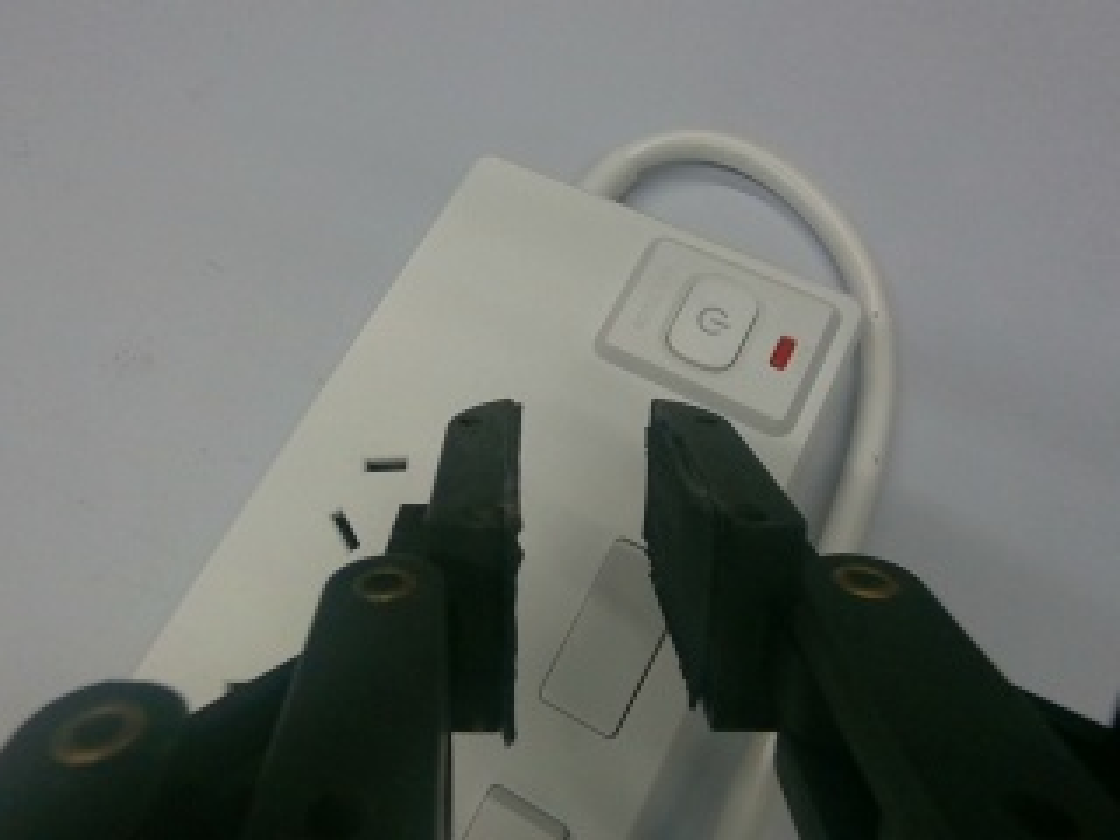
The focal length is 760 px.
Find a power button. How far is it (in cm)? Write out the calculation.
Position in the image: (712, 323)
Opposite edges: (683, 308), (744, 336)
Size in pixels = √((744 - 683)² + (336 - 308)²) = 67 px
Physical size ≈ 1.2 cm
Distance from the camera = focal length × physical size / size in pixels = 760 × 1.2 / 67 = 13.6 cm
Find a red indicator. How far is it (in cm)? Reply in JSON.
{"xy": [782, 351], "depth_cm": 13.6}
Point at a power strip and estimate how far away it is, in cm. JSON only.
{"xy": [565, 306], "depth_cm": 14.6}
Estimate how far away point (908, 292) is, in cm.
16.7
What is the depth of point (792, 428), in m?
0.133
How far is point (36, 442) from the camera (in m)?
0.174
